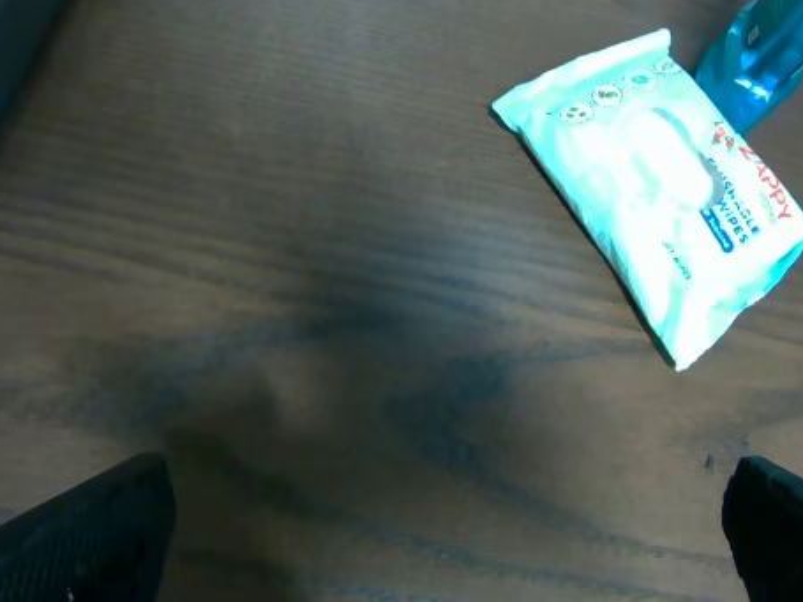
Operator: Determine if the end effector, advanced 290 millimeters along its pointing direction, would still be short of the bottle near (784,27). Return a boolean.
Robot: False
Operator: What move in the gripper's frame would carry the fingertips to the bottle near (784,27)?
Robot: Move 13.6 centimeters right, 6.5 centimeters up and 18.0 centimeters forward.
